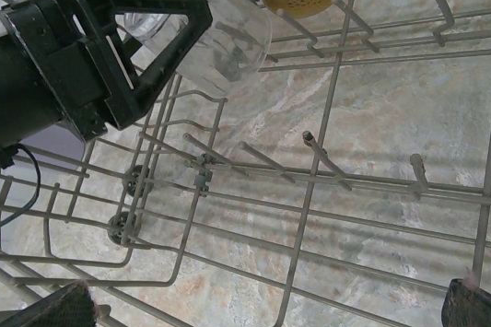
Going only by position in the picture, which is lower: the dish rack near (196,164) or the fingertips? the fingertips
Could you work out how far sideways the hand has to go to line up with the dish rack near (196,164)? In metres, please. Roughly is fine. 0.07 metres to the left
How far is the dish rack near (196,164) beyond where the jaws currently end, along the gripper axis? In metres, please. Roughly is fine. 0.24 metres
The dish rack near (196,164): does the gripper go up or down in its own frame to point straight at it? down
